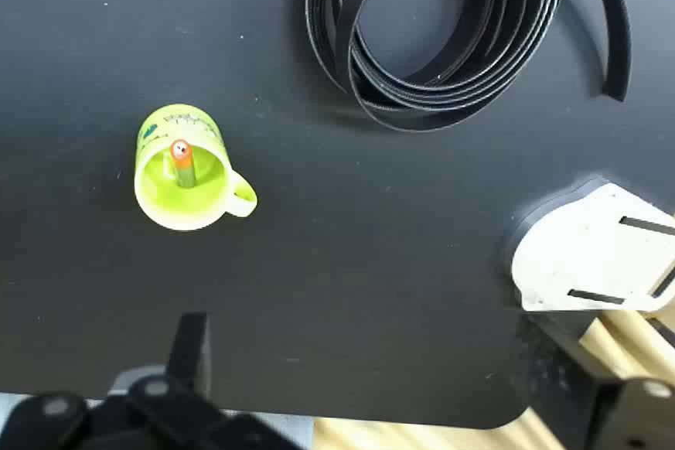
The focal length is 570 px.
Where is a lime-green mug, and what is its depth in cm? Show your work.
Position in the image: (155, 193)
Endpoints: (150, 115), (211, 223)
Size in the image = sqrt((211 - 150)**2 + (223 - 115)**2) = 124 px
Physical size ~ 11.8 cm
Depth = focal length * physical size / size in the image = 570 * 11.8 / 124 = 54.2 cm
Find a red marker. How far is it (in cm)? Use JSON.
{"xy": [184, 163], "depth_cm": 47.9}
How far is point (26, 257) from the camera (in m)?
0.613
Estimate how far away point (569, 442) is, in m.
0.132
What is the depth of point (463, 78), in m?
0.518
